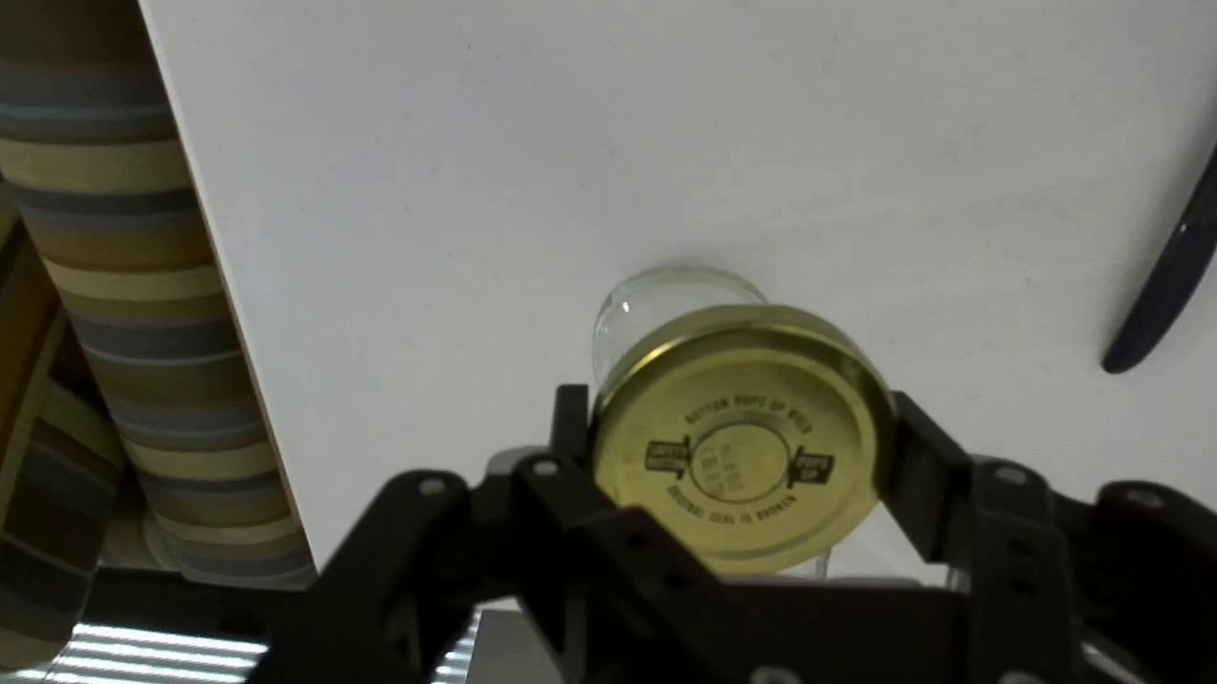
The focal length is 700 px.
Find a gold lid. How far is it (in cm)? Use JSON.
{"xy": [745, 414], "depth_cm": 14.7}
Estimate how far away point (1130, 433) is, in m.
0.350
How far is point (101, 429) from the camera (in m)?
0.482
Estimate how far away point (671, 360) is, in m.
0.143
